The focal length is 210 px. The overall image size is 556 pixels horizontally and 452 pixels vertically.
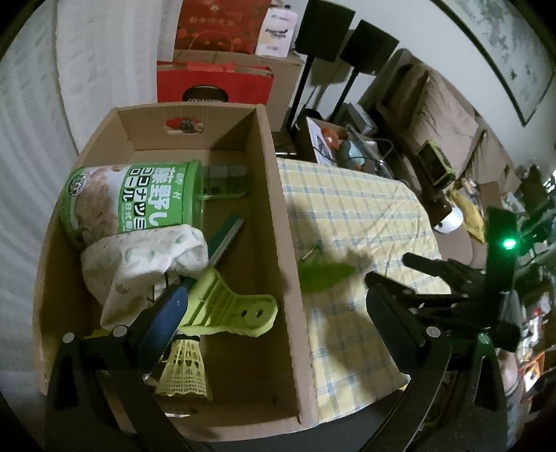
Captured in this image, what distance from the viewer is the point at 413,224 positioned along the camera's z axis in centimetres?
36.5

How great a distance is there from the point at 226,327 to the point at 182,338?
0.155 ft

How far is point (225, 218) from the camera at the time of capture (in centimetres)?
25.5

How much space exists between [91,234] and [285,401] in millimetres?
213

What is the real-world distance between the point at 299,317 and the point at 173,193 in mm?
129

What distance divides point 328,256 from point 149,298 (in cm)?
22.6

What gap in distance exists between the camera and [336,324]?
241 millimetres

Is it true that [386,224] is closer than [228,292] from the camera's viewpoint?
No

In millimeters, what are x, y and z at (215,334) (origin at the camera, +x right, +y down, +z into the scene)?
(-59, 106, 189)

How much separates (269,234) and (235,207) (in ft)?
0.354

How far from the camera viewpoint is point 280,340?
141 mm

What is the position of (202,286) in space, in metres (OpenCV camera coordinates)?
(-0.068, 0.054, 0.189)

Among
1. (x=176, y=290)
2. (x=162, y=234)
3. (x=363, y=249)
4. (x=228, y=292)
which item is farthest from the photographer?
(x=363, y=249)

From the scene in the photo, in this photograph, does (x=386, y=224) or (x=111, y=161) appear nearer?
(x=111, y=161)

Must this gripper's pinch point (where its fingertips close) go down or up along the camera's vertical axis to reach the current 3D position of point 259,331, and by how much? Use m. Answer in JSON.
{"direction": "down", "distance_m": 0.036}

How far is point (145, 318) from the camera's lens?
0.071 meters

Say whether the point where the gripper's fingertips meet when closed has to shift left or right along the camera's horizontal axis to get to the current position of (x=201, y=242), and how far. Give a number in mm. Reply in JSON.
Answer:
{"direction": "left", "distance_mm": 52}

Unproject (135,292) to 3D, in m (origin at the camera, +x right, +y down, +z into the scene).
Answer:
(-0.097, 0.044, 0.121)

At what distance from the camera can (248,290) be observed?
0.218 m

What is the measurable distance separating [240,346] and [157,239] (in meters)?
0.134

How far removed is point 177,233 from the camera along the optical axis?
134 millimetres

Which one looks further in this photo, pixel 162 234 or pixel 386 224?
pixel 386 224

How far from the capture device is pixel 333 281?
0.860 ft

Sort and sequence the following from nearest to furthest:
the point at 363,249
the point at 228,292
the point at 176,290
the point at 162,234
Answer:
the point at 176,290, the point at 162,234, the point at 228,292, the point at 363,249

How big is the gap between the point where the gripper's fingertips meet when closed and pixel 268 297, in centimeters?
2.8

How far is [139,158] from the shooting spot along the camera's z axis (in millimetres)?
275

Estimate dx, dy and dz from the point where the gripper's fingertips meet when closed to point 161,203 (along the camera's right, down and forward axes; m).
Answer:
(-0.086, -0.055, 0.016)
